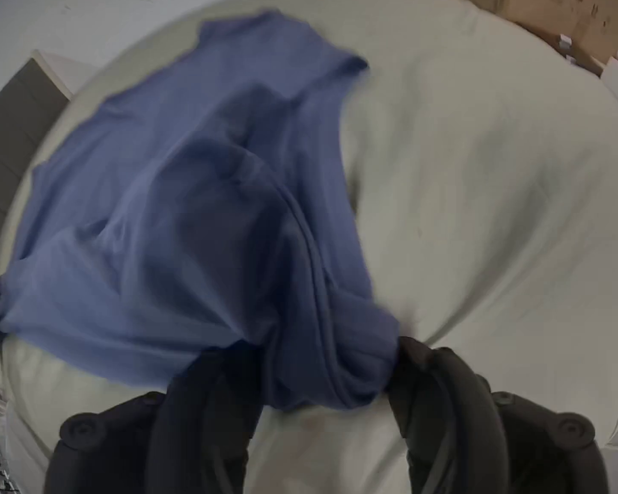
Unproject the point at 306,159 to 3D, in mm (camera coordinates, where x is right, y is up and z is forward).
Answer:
(-2, 53, 140)

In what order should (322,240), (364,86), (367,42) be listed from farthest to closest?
(367,42), (364,86), (322,240)

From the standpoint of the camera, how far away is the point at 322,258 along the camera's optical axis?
119 millimetres

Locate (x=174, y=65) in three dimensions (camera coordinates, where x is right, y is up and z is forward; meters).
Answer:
(-0.200, 0.259, 0.252)

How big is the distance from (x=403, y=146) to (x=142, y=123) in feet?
0.88

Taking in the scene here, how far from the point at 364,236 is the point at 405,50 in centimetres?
19.9

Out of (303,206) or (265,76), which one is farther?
(265,76)

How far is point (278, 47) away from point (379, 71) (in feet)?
0.41

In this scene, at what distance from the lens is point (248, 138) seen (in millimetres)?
157

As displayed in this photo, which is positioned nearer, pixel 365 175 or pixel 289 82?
pixel 365 175

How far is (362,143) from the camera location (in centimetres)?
13.4

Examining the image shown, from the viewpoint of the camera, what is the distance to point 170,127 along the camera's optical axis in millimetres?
192

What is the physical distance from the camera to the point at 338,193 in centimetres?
13.0

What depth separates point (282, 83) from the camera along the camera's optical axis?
6.89 inches

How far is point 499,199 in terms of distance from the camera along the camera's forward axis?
0.349ft

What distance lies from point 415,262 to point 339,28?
0.28 m

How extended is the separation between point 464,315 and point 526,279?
0.140ft

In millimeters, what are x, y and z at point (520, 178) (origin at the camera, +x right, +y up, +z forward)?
(130, 42, 108)

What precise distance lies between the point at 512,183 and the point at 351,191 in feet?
0.33

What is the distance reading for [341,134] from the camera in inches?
5.70

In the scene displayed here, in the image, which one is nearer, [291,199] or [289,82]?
[291,199]

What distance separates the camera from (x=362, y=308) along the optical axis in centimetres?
10.5

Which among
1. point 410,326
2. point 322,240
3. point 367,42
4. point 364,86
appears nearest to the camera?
point 410,326
